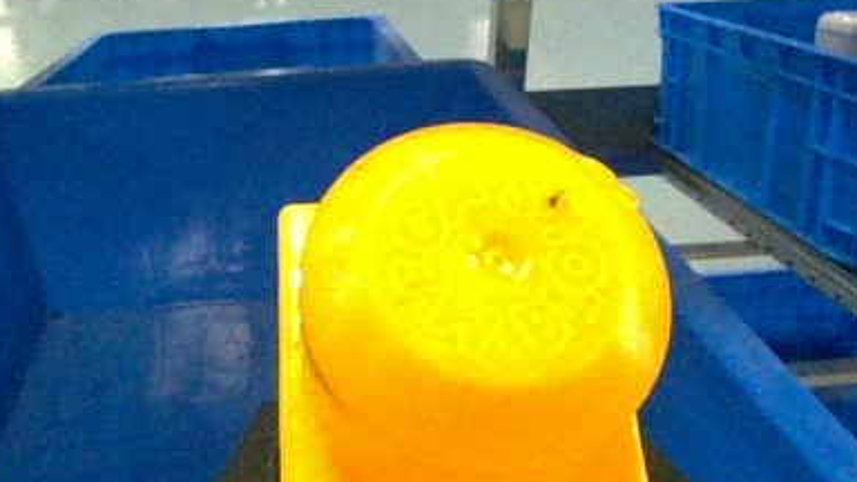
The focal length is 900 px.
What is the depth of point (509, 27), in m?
1.013
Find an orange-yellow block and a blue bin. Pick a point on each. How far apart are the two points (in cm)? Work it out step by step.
Orange-yellow block: pixel (474, 300), depth: about 6.3 cm
Blue bin: pixel (360, 39), depth: about 102.7 cm
Gap across the image: about 23.1 cm
Depth gap = 102.7 - 6.3 = 96.4 cm
Total distance = sqrt(gap across the image^2 + depth gap^2) = sqrt(23.1^2 + 96.4^2) = 99.1 cm
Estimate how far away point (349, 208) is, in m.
0.068
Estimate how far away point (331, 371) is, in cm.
6.6
